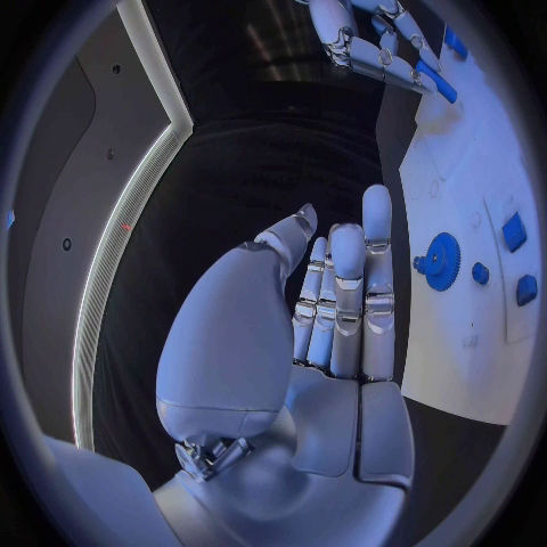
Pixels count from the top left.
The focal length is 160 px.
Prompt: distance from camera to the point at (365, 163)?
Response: The depth is 74.6 centimeters.

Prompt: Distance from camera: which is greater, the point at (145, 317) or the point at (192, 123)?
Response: The point at (192, 123) sits farther back.

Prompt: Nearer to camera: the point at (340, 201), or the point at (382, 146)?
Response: That's the point at (382, 146).

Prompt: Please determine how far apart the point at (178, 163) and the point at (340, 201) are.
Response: It comes to 129.8 centimeters.

